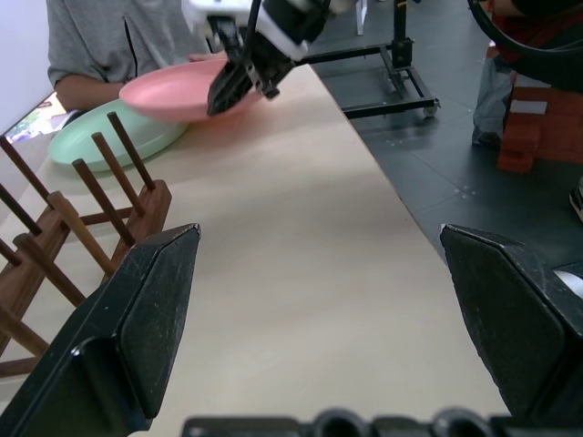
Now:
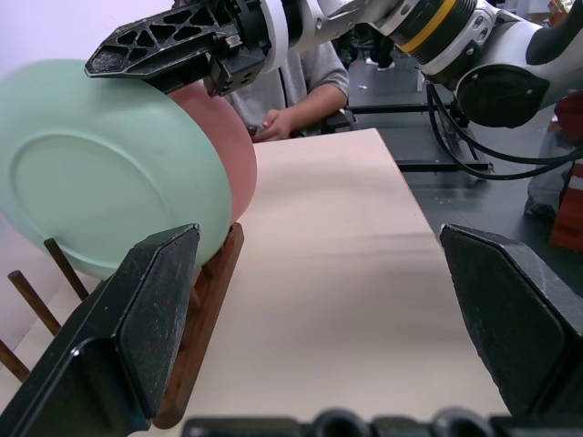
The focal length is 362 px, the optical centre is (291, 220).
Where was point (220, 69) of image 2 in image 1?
moved
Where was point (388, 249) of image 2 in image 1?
[327, 184]
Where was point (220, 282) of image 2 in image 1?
hidden
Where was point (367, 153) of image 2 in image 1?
[301, 91]
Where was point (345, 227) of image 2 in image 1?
[280, 168]
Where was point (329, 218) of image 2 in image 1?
[263, 161]
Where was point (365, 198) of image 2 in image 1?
[301, 135]
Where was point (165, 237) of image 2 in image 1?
on the gripper
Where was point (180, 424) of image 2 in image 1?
hidden
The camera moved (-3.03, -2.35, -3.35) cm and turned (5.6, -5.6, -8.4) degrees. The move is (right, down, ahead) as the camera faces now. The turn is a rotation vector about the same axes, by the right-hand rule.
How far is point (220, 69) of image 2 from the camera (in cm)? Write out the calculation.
Same point in image 1: it moved, so can't triangulate
Depth ≈ 19.8 cm
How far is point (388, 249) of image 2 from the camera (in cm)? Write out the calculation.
Same point in image 1: (327, 184)
Lens distortion: small
Without the rotation = (327, 184) rotated by (-5.6, 5.6, 8.4) degrees = (365, 227)
Parallax in x = 365 - 388 = -23 px
Pixels from centre = 365 - 291 = 74 px
Depth = (focal length · move right - pixels from centre · move ahead) / parallax = (362 · (-3.03) - 74 · (-3.35)) / (-23) = (-1096.86 - (-247.9)) / (-23) = -848.96 / (-23) = 36.9 cm
